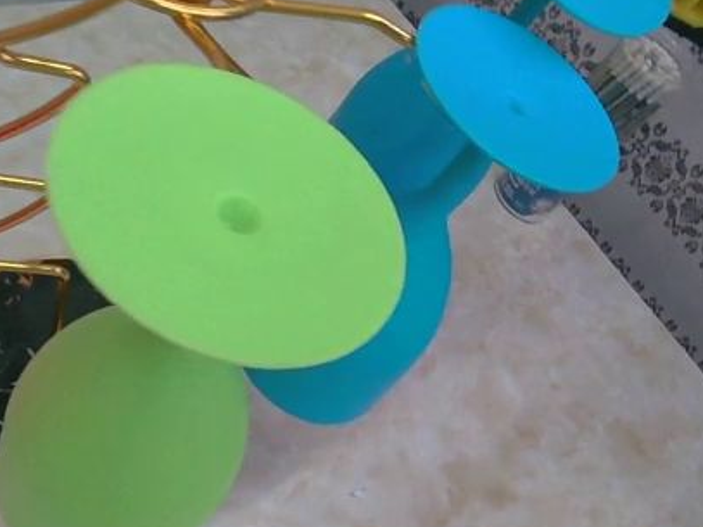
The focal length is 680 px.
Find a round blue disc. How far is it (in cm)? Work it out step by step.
Position in the image: (501, 83)
Edge pixels: (430, 12), (601, 184)
Size in the image = √((601 − 430)² + (184 − 12)²) = 243 px
Actual size ≈ 7.3 cm
Distance = focal length × actual size / size in the image = 680 × 7.3 / 243 = 20.4 cm
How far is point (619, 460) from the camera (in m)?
0.60
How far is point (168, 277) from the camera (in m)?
0.12
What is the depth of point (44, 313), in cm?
41.7
